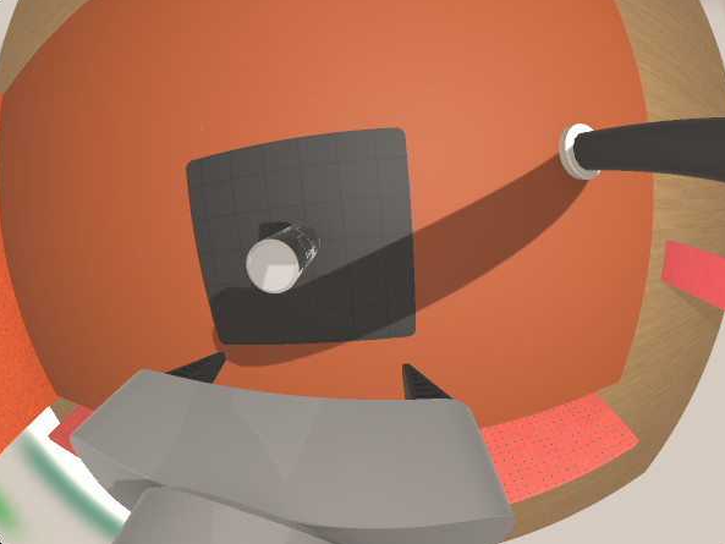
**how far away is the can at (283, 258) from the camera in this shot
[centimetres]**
25.2cm

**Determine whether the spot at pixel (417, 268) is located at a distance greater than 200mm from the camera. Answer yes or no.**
yes

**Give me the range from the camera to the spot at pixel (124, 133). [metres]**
0.331m

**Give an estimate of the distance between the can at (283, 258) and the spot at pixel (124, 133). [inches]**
16.5in

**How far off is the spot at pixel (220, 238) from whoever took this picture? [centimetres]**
38.3cm

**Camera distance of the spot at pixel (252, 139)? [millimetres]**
344mm

